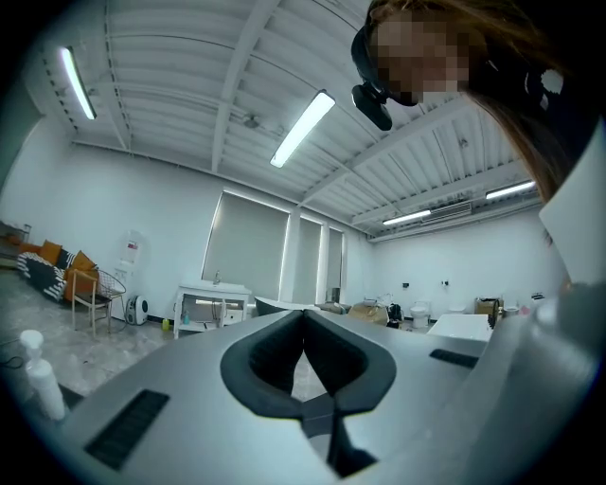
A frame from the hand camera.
Let me know the depth of the surface at x=179, y=188. Give it in feet. Roughly 7.6 feet.
Let me know the depth of the surface at x=357, y=266. Give it in feet. Roughly 15.9 feet.
Let me know the depth of the surface at x=410, y=259. Give it in feet. Roughly 14.2 feet.
Let me know the depth of the surface at x=257, y=236. Give it in feet. Roughly 10.9 feet.
